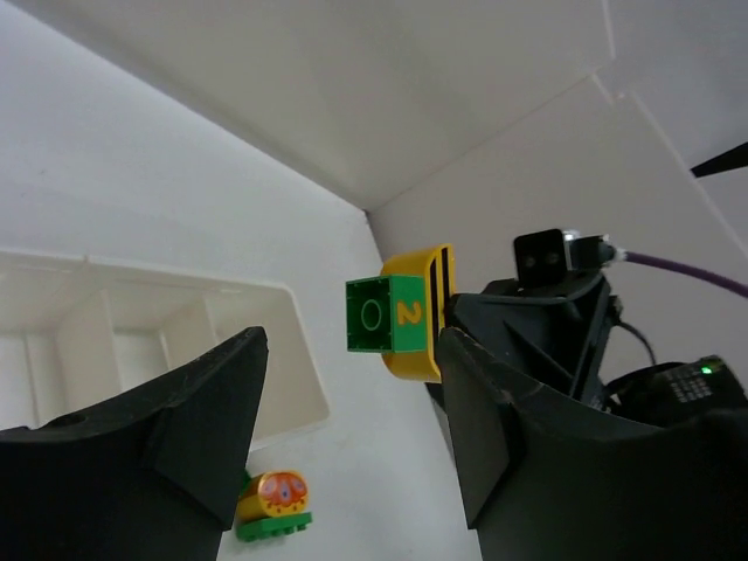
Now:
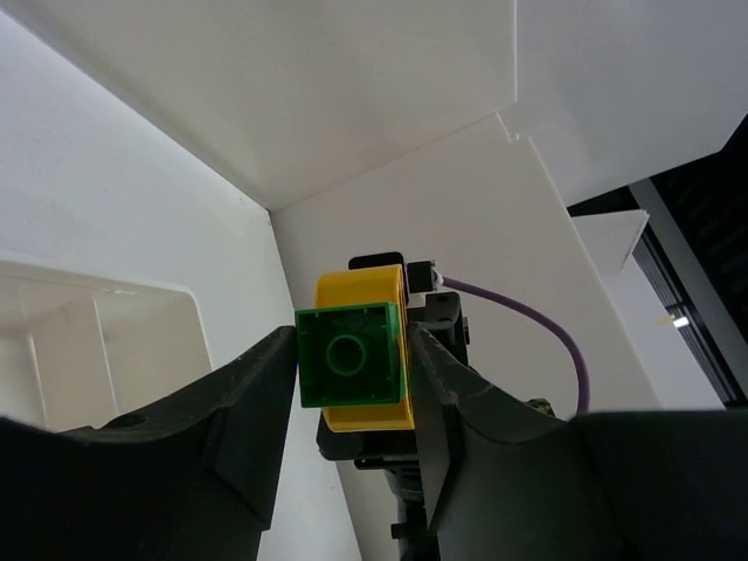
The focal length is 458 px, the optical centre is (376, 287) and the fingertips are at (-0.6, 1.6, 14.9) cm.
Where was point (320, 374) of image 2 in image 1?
[357, 328]
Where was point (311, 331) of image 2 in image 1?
[354, 296]
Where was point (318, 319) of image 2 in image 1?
[357, 288]
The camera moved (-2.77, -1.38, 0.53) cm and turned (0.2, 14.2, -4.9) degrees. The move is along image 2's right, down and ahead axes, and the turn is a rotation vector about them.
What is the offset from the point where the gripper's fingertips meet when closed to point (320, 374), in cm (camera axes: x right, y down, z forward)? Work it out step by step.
In image 1: (357, 328)
Lens distortion: small
With the camera's turn undone = (357, 328) rotated by (-0.2, -14.2, 4.9) degrees = (236, 325)
Parallax in x = 236 − 320 = -84 px
Pixels from centre = 236 − 376 = -140 px
Depth = (focal length × move right − pixels from centre × move ahead) / parallax = (458 × (-2.77) − (-140) × 0.53) / (-84) = (-1268.66 − (-74.2)) / (-84) = -1194.46 / (-84) = 14.2 cm
Right of the camera = (x − centre x) × depth / focal length = (320 − 376) × 14.2 / 458 = -1.7 cm
Down from the camera = (y − centre y) × depth / focal length = (374 − 287) × 14.2 / 458 = 2.7 cm
From the fingertips = (right, down, depth) − fingertips = (-1.7, 2.7, 14.2) − (-0.6, 1.6, 14.9) = (-1.1, 1.1, -0.7) cm
Would the fingertips close on that exact spot? yes
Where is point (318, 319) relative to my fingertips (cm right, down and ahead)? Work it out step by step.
In image 1: (357, 288)
Lens distortion: small
With the camera's turn undone = (357, 288) rotated by (-0.2, -14.2, 4.9) degrees = (240, 283)
Parallax in x = 240 − 318 = -78 px
Pixels from centre = 240 − 376 = -136 px
Depth = (focal length × move right − pixels from centre × move ahead) / parallax = (458 × (-2.77) − (-136) × 0.53) / (-78) = (-1268.66 − (-72.08)) / (-78) = -1196.58 / (-78) = 15.3 cm
Right of the camera = (x − centre x) × depth / focal length = (318 − 376) × 15.3 / 458 = -1.9 cm
Down from the camera = (y − centre y) × depth / focal length = (319 − 287) × 15.3 / 458 = 1.1 cm
From the fingertips = (right, down, depth) − fingertips = (-1.9, 1.1, 15.3) − (-0.6, 1.6, 14.9) = (-1.3, -0.5, 0.4) cm
Would the fingertips close on that exact spot? maybe
